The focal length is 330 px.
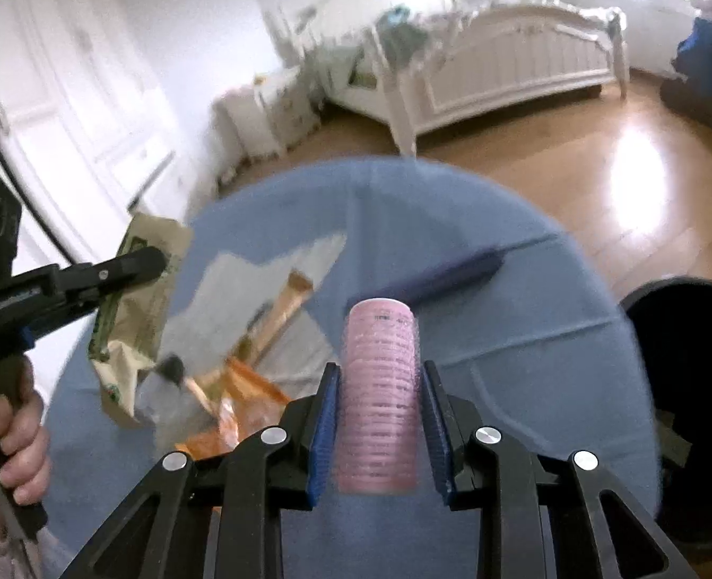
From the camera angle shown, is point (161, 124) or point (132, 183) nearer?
point (132, 183)

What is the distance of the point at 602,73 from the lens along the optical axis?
1.367 metres

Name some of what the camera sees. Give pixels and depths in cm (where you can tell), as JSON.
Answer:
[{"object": "dark purple comb", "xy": [453, 271], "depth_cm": 18.4}, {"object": "blue cloth", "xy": [506, 367], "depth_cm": 14.1}, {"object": "crumpled clear bag", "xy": [158, 394]}, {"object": "white bed", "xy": [522, 69], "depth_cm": 130.3}, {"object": "pink ribbed roller", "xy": [381, 335], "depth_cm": 12.1}, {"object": "orange wrapper", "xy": [246, 404], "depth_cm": 16.8}]

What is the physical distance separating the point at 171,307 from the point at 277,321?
0.152 meters

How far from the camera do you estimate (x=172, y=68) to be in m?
1.846

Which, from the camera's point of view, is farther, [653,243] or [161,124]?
[161,124]

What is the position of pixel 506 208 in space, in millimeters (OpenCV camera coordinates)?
(106, -58, 211)

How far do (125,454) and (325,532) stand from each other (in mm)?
183

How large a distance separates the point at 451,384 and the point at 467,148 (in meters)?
1.612

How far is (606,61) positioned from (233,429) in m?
2.640

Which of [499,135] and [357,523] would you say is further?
[499,135]

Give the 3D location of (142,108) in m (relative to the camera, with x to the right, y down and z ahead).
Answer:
(-1.181, -0.986, 1.307)

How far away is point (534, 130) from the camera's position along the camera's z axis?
142.7 centimetres

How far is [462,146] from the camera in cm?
150.2

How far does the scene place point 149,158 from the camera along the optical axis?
4.138 ft

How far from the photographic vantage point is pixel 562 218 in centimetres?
94.3

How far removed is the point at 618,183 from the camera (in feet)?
3.132

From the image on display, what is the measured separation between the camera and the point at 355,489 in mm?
92
